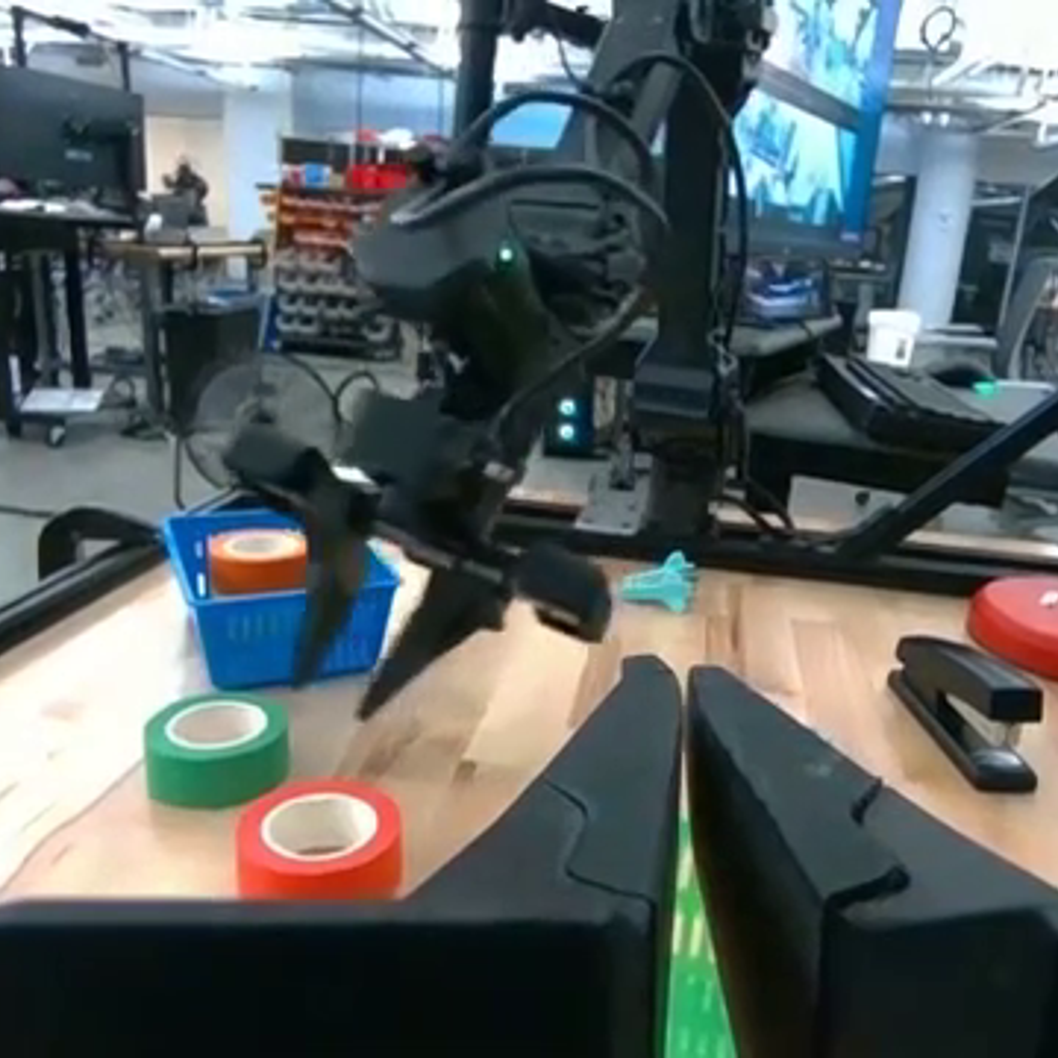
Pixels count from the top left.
Prompt: Which horizontal direction in the frame leads the stapler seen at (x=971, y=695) to the orange tape roll seen at (x=315, y=836)?
Response: left

Prompt: With the wrist camera held in place, toward which side should the blue basket seen at (x=251, y=621) be moved to centre it horizontally in the image?
Response: right

Prompt: Does the green tape roll seen at (x=218, y=733) have to shift right or left so it's in the horizontal middle of the photo?
Response: right

Prompt: Going by the picture alone, is the blue basket seen at (x=251, y=621) up or down from the orange tape roll seen at (x=315, y=836)? One word.
Response: up

Prompt: Is the green tape roll seen at (x=218, y=733) slimmer than 4 inches? Return a boolean.
Response: true

